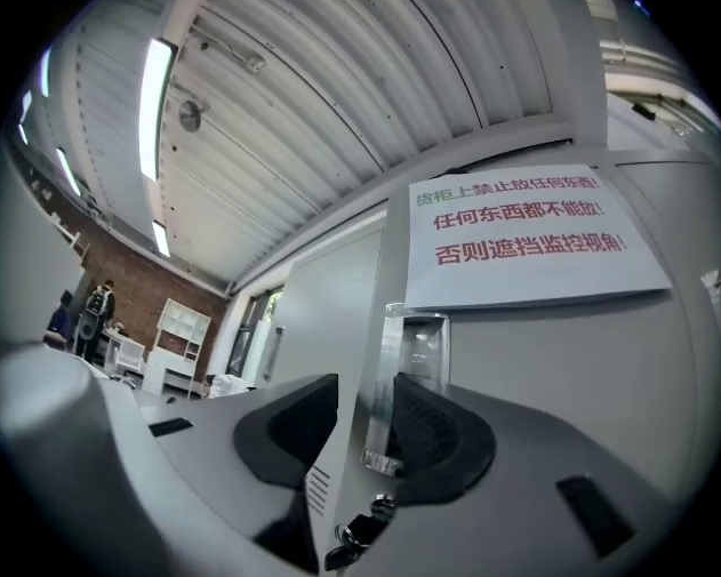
The surface at column 267, row 410 lies at a distance from the surface at column 302, row 311 of about 0.24 m.
The camera's distance to the surface at column 309, row 181 comes out to 1.29 m.
From where the picture was taken, the surface at column 302, row 311 is about 0.29 m away.
Along the camera's viewing axis, the surface at column 237, row 295 is 3.35 m out.
In this photo, of the surface at column 267, row 410 and the surface at column 207, row 296, the one closer to the camera is the surface at column 267, row 410.
The surface at column 223, row 361 lies at roughly 2.72 m from the camera.
